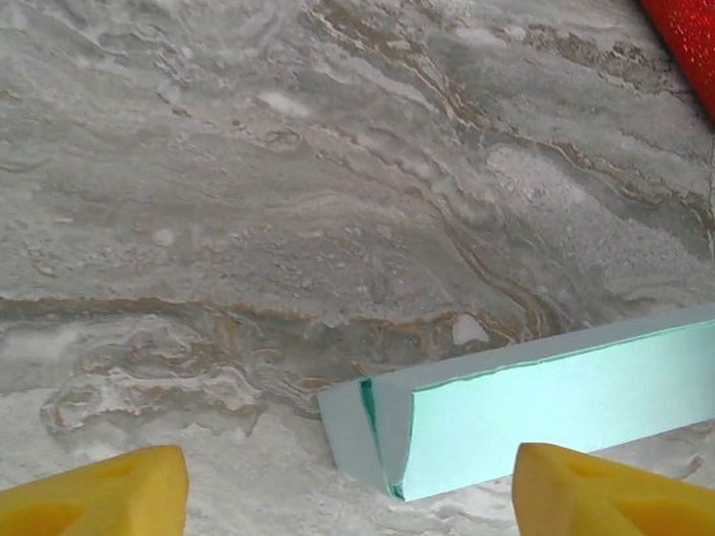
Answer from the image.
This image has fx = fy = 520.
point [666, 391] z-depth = 192 millimeters
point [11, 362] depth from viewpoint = 246 millimeters
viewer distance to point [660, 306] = 331 millimeters
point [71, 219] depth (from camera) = 276 millimeters
